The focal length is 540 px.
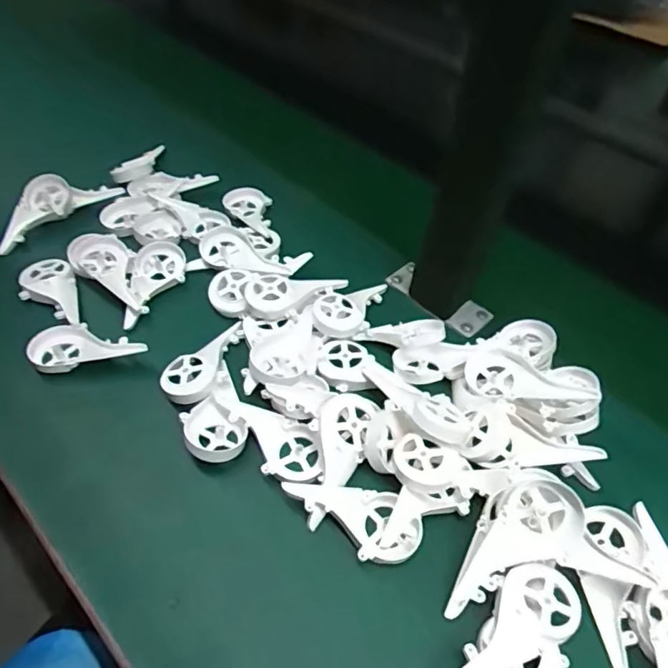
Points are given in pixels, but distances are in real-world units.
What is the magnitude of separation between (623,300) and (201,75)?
1135mm

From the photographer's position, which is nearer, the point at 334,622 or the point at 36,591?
the point at 334,622

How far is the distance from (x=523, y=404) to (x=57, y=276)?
0.41 metres

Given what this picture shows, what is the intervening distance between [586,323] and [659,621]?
0.876 feet

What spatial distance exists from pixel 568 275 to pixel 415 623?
1.107 ft

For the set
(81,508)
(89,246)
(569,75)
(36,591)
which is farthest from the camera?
(569,75)

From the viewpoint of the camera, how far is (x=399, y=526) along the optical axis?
1.131 ft

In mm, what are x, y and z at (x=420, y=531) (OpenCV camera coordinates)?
(57, 129, 351)

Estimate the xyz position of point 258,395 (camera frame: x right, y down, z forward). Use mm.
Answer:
(-58, 47, 415)

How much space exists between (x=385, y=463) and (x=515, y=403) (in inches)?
4.17

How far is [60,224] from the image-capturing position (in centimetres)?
53.2

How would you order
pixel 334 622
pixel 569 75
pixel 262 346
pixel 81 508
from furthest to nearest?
pixel 569 75, pixel 262 346, pixel 81 508, pixel 334 622

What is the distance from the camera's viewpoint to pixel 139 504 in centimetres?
36.6

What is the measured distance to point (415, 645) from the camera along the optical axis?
1.047ft

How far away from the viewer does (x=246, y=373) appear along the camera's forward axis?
42.4cm

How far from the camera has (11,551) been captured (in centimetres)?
99.1

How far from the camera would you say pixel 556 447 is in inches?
15.08

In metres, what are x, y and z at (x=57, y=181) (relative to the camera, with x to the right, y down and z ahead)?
(-0.277, -0.153, 0.539)

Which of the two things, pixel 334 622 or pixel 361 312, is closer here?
pixel 334 622

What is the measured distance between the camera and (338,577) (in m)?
0.34

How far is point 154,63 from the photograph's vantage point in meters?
1.24

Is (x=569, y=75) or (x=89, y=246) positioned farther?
(x=569, y=75)

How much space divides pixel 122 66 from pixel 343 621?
1.29 metres
